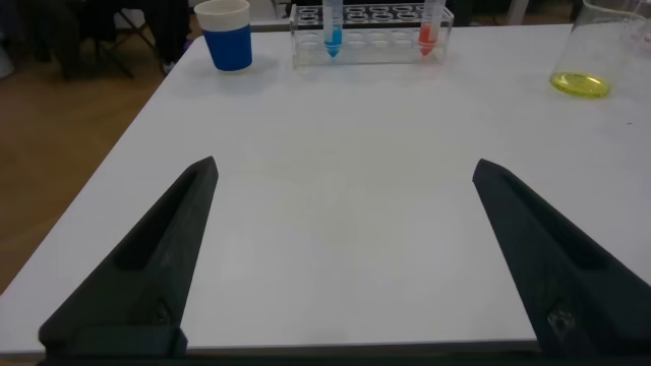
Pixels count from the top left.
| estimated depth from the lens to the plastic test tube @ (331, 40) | 49.4 cm |
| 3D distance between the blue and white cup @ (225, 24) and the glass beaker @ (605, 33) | 46.7 cm |
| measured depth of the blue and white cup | 44.5 cm |
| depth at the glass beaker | 37.9 cm |
